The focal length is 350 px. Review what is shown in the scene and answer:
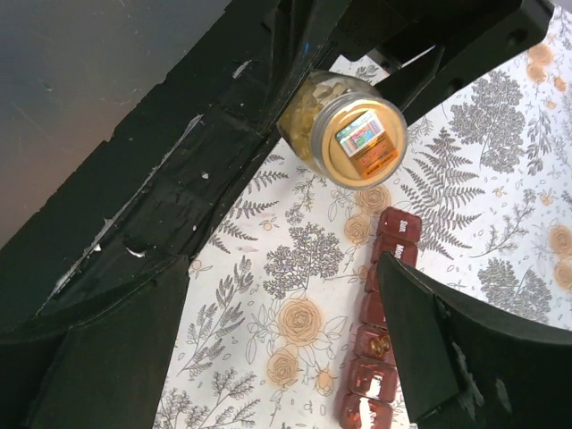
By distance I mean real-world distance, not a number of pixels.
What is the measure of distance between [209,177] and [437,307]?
10.87 inches

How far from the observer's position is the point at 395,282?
128mm

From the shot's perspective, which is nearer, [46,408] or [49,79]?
[46,408]

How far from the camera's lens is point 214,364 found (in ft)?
0.94

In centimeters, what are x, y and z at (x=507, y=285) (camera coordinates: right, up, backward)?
(23.3, -7.1, -36.8)

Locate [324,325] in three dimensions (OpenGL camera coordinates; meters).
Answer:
(0.035, -0.096, -0.315)

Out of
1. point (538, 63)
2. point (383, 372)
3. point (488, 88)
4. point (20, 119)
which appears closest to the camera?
point (383, 372)

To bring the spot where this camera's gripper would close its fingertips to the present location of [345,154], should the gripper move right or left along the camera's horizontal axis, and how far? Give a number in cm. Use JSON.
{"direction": "right", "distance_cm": 2.6}

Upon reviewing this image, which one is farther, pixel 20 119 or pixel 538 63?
pixel 538 63

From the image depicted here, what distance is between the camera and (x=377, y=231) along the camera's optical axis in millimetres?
343

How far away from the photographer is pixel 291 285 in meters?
0.32

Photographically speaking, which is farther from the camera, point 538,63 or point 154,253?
point 538,63

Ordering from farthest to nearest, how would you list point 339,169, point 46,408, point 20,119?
point 20,119 → point 339,169 → point 46,408

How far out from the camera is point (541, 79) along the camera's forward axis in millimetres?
473

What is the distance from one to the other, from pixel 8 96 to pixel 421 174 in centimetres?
41.2

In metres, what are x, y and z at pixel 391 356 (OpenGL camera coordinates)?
(0.093, -0.121, -0.307)

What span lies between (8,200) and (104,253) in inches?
3.55

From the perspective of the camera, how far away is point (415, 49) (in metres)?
0.21

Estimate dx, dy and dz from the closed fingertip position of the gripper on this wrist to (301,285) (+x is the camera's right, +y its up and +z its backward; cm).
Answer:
(1.5, -4.2, -17.2)

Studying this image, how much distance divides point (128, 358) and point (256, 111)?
1.027 feet

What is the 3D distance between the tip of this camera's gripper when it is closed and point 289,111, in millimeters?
80

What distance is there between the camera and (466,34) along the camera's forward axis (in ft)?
0.56

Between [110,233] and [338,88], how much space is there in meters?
0.23

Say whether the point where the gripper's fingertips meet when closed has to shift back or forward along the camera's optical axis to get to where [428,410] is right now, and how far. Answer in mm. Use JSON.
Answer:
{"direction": "back", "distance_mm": 51}

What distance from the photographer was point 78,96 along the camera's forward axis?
0.33 m

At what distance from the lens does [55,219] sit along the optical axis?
0.961 feet

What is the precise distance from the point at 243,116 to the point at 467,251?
275 millimetres
